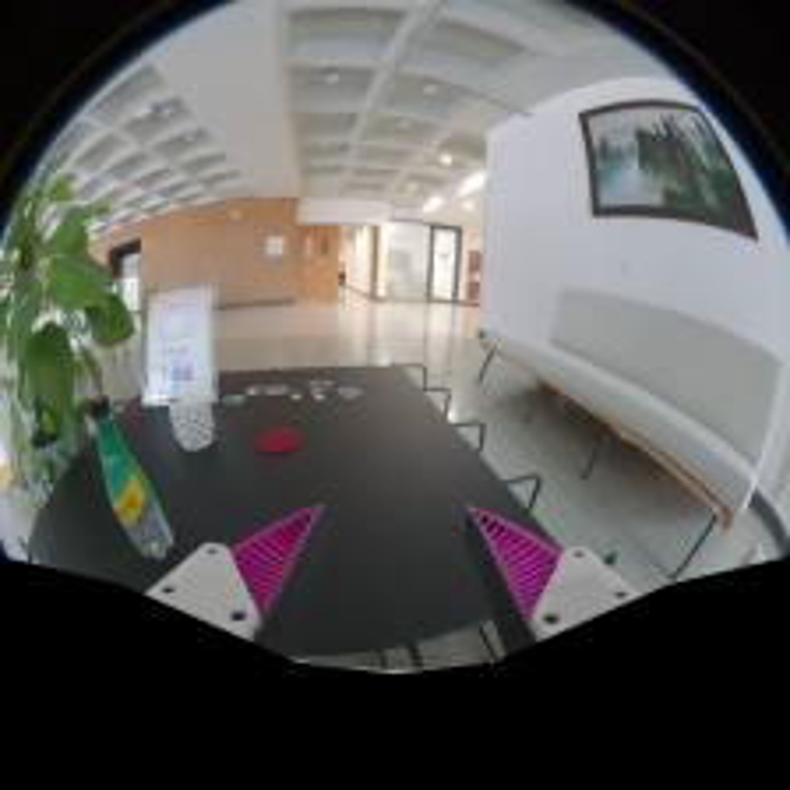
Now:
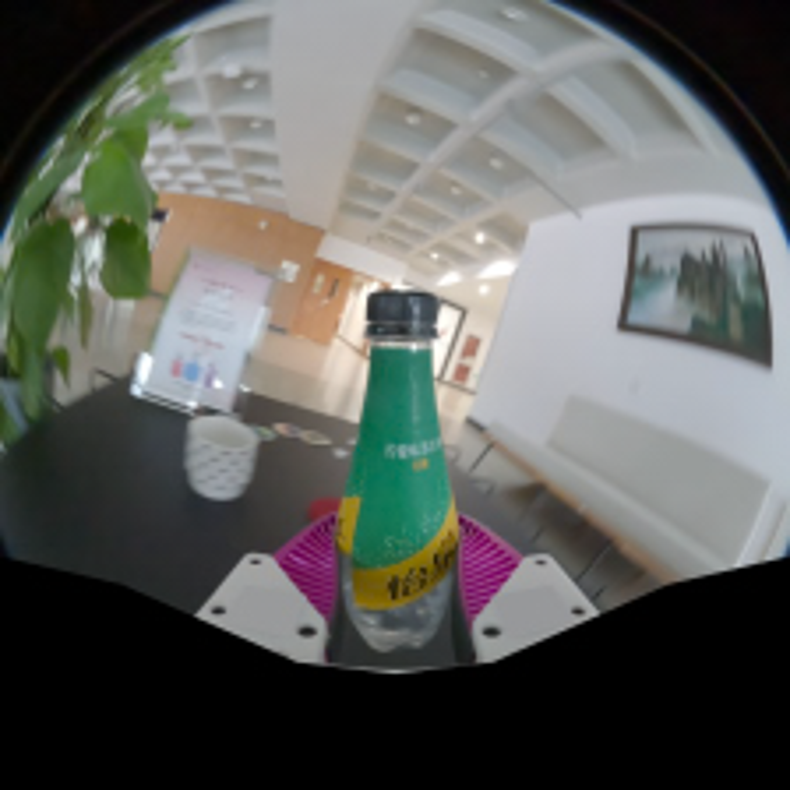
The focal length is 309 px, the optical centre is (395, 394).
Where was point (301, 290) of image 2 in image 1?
[294, 259]
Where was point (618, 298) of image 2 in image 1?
[586, 184]
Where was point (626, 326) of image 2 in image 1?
[600, 210]
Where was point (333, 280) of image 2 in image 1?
[322, 239]
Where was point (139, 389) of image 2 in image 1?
[146, 402]
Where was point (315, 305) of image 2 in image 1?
[313, 267]
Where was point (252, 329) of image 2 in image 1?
[207, 330]
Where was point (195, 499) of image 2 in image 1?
[182, 452]
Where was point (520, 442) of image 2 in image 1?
[514, 345]
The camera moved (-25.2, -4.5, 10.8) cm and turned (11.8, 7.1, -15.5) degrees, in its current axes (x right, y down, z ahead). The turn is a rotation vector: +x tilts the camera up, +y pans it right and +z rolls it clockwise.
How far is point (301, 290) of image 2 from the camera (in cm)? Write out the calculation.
Same point in image 1: (294, 259)
Lens distortion: too large to triangulate
Depth ≈ 656.8 cm
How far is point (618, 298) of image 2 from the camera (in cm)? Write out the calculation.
Same point in image 1: (586, 184)
Lens distortion: too large to triangulate
Depth ≈ 206.3 cm
